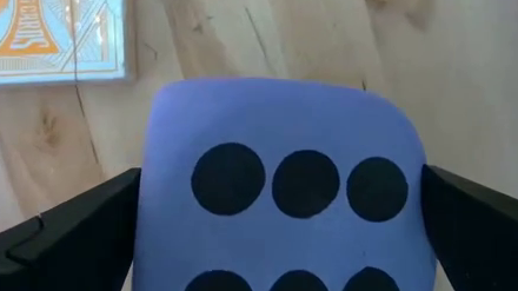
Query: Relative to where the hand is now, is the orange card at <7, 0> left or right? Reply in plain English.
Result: To grasp the orange card at <7, 0>, the jaws have to slide left.
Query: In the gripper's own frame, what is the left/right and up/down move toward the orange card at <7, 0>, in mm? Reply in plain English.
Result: The in-plane displacement from the gripper axis to the orange card at <7, 0> amounts to 101 mm to the left and 48 mm up.
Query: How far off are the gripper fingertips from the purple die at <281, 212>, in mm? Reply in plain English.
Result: The gap from the gripper tips to the purple die at <281, 212> is around 11 mm.
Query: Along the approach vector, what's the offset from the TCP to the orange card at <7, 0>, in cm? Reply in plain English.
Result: The forward distance from the fingertips along the gripper's axis to the orange card at <7, 0> is 5.0 cm.
